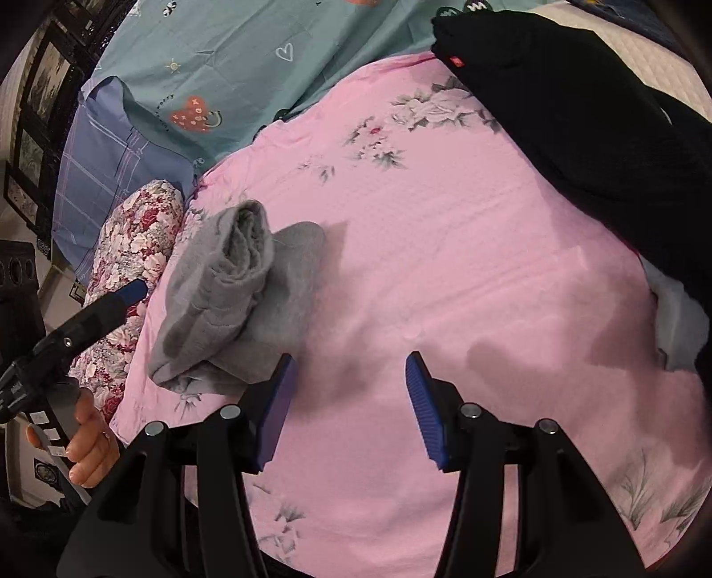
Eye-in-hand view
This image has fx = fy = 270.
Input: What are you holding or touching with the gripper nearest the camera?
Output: The gripper is open and isn't holding anything.
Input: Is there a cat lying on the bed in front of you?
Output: No, there is no cat on the bed.
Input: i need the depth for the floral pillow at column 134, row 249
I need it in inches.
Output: 23.4 inches
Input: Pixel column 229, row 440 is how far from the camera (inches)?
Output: 2.6 inches
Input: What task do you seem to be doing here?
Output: Folding or tidying clothes on a bed
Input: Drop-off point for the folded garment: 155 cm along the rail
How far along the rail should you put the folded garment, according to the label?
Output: 155 cm
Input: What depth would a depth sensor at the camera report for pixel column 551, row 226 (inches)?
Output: 7.0 inches
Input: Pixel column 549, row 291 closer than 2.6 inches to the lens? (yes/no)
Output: no
